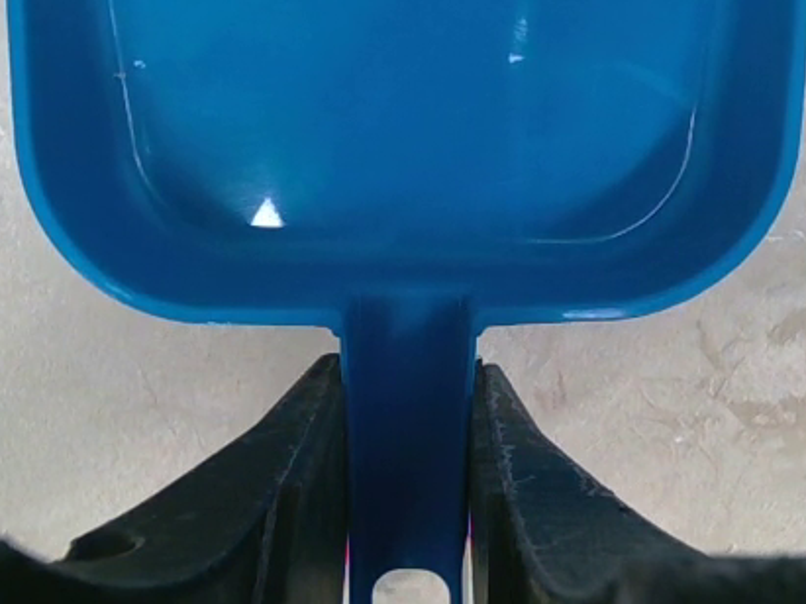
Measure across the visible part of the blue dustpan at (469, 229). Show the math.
True size ≈ 10.7 cm
Edges: (46, 229), (765, 229)
Size in the image = 765 − 46 = 719 px
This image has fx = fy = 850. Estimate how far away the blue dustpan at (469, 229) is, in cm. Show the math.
Depth = focal length × true size ÷ size in the image = 850 × 10.7 ÷ 719 = 12.6 cm
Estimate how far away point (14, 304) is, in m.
0.181
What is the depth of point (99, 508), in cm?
20.4
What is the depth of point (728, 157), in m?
0.138
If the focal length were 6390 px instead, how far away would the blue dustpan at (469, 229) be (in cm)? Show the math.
Depth = focal length × true size ÷ size in the image = 6390 × 10.7 ÷ 719 = 95.1 cm
